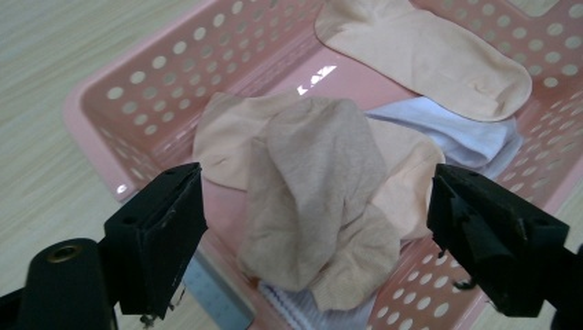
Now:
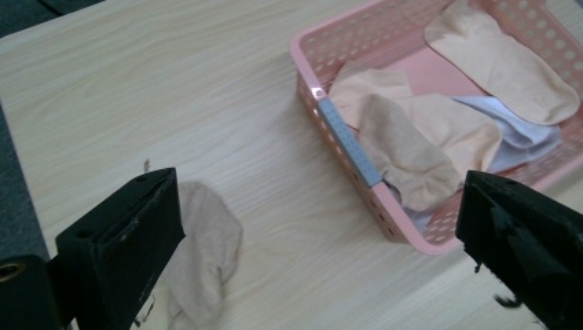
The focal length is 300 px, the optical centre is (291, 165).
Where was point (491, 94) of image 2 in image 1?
[420, 93]
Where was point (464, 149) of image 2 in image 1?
[398, 186]
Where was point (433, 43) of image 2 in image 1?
[330, 40]
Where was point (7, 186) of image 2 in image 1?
out of view
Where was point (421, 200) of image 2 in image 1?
[351, 286]
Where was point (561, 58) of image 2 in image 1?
[494, 26]
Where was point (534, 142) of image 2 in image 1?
[489, 157]
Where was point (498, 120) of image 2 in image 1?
[433, 133]
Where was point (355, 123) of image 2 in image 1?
[239, 182]
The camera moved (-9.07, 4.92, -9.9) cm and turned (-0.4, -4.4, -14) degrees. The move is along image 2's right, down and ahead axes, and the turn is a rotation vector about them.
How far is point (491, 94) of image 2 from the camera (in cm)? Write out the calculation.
In image 1: (420, 93)
Lens distortion: small
With the camera's turn undone = (420, 93) rotated by (0.4, 4.4, 14) degrees = (463, 126)
Shift in y = 126 - 94 = 32 px
Pixels from centre = 126 - 165 = -39 px
Depth = (focal length * move down - pixels from centre * move ahead) / shift = (300 * 4.92 - (-39) * (-9.9)) / 32 = (1476 - 386.1) / 32 = 1089.9 / 32 = 34.1 cm
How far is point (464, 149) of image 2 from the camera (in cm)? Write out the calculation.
In image 1: (398, 186)
Lens distortion: small
With the camera's turn undone = (398, 186) rotated by (0.4, 4.4, 14) degrees = (416, 213)
Shift in y = 213 - 149 = 64 px
Pixels from centre = 213 - 165 = 48 px
Depth = (focal length * move down - pixels from centre * move ahead) / shift = (300 * 4.92 - 48 * (-9.9)) / 64 = (1476 - (-475.2)) / 64 = 1951.2 / 64 = 30.5 cm
